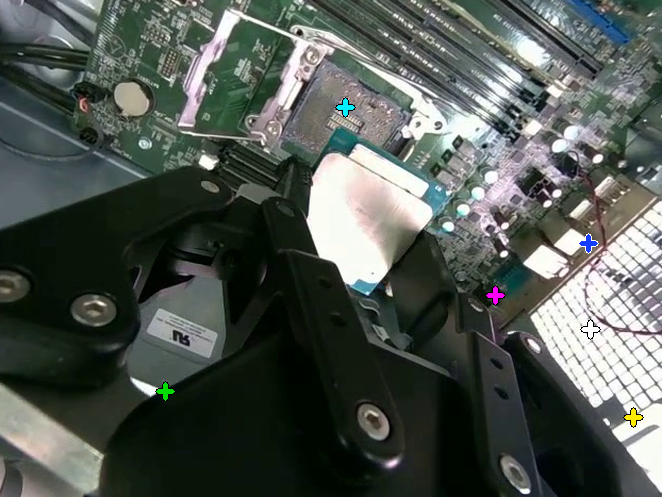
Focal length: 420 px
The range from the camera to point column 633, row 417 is 0.178 meters.
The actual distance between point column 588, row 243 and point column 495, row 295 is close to 0.072 meters.
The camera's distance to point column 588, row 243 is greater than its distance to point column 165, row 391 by 0.192 meters.
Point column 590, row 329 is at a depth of 0.230 meters.
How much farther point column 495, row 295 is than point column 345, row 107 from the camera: 0.062 meters.
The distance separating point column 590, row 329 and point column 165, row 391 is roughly 0.238 meters.
